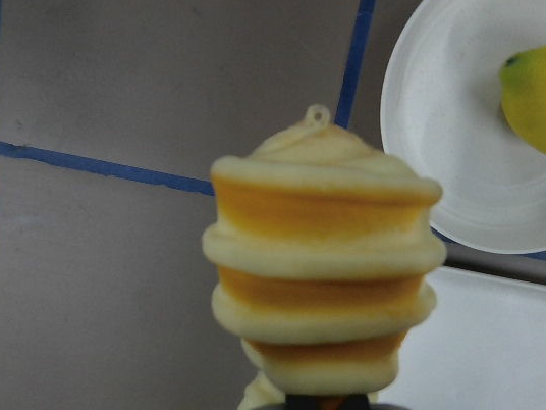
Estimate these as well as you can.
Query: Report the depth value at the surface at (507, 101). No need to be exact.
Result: Roughly 29 cm.
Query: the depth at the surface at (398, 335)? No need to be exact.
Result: Roughly 12 cm.
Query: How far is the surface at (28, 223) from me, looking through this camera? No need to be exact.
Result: Roughly 35 cm.
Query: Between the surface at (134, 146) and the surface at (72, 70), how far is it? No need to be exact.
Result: Roughly 6 cm.
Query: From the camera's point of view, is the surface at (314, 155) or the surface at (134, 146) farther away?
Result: The surface at (134, 146).
